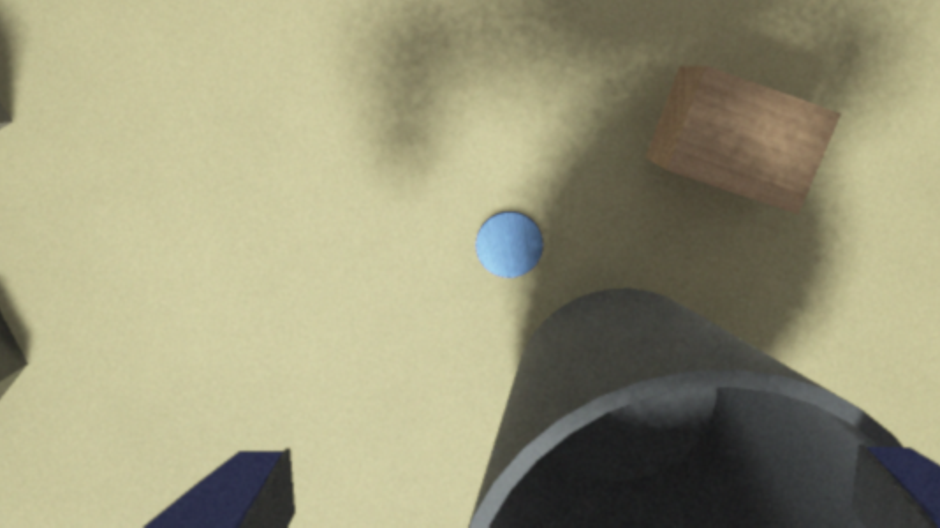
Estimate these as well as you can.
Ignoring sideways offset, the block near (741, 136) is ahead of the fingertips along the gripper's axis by 0.06 m.
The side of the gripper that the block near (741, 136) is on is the right.
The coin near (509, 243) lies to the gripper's left.
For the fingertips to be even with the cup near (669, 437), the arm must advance 0.08 m.
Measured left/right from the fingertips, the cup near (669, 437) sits 0.04 m right.
